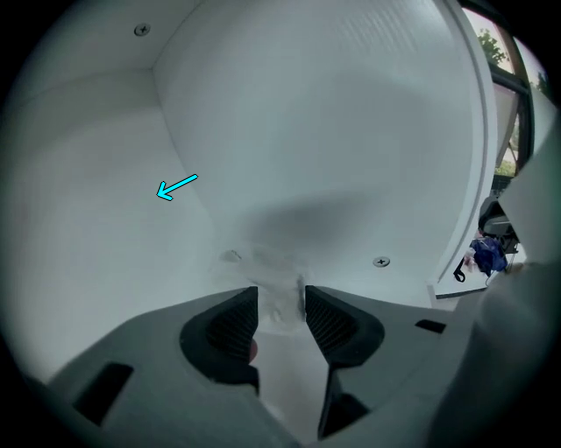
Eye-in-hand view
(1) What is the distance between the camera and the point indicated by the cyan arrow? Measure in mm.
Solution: 121
